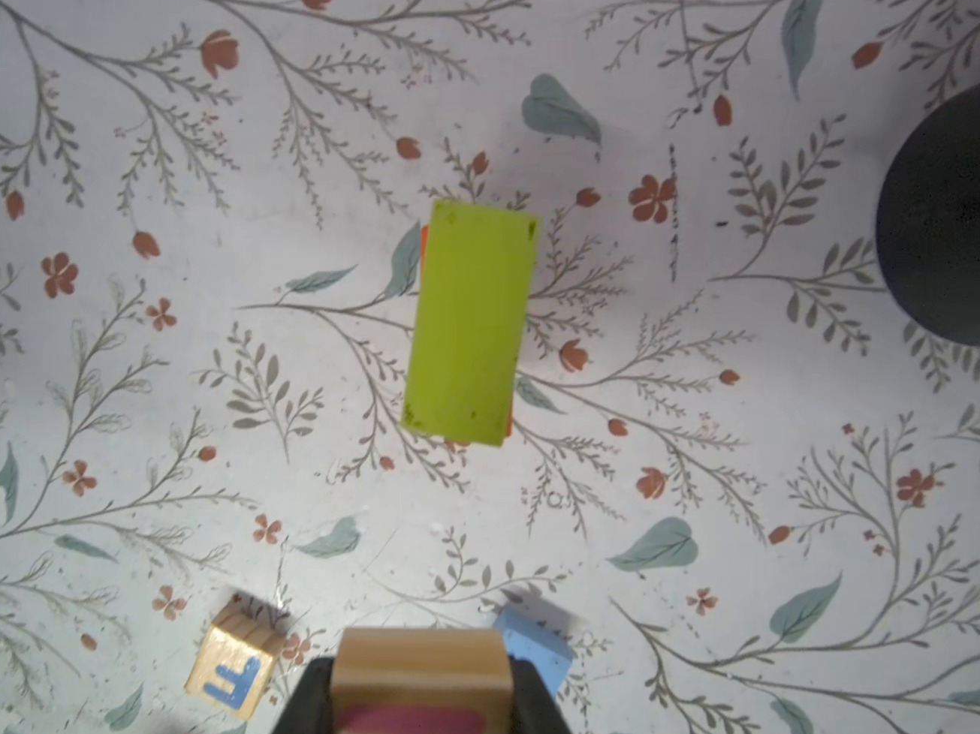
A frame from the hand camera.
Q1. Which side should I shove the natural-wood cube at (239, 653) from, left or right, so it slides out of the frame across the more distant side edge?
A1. left

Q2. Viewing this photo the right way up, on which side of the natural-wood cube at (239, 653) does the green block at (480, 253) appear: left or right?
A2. right

